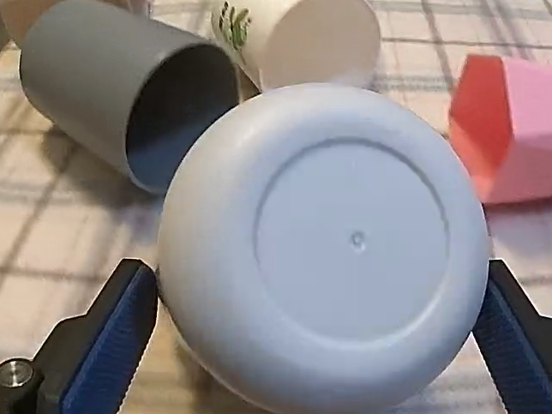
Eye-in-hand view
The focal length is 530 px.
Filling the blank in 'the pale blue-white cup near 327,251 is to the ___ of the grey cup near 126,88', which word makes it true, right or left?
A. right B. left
A
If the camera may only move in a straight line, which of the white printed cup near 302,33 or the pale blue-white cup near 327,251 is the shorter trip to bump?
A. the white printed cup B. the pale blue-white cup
B
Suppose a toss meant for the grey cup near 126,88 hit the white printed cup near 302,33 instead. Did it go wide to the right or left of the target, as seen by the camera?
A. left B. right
B
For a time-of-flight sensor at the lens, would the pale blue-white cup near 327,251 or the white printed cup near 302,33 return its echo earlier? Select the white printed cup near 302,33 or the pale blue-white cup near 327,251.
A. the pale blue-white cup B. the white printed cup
A
